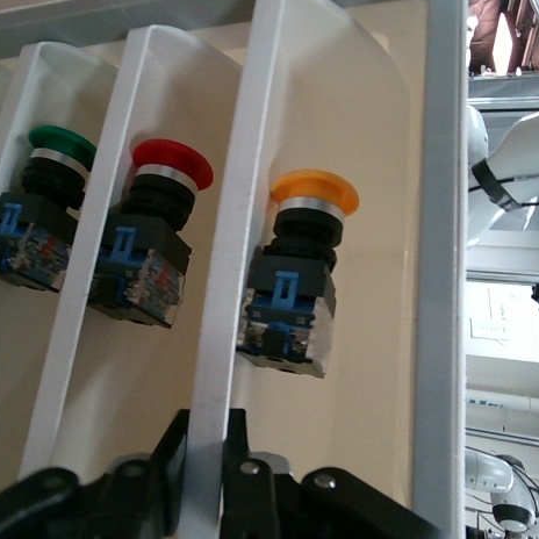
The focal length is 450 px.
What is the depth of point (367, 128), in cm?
20.0
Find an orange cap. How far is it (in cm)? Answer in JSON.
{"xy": [309, 184], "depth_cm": 17.3}
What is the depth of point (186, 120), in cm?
22.4
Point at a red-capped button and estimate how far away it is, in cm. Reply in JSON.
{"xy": [175, 155], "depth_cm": 19.4}
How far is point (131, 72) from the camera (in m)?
0.197
